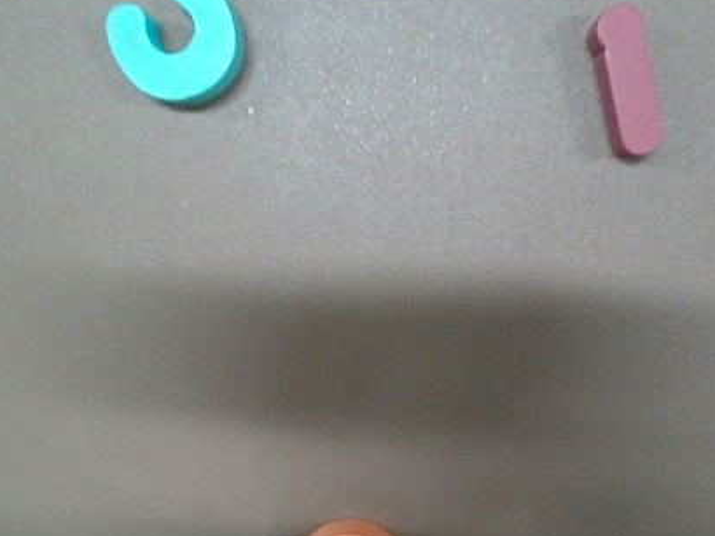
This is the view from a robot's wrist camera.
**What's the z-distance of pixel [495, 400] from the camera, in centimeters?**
It's 14.4 centimeters away.

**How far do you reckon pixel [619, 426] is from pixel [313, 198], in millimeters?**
About 82 millimeters.

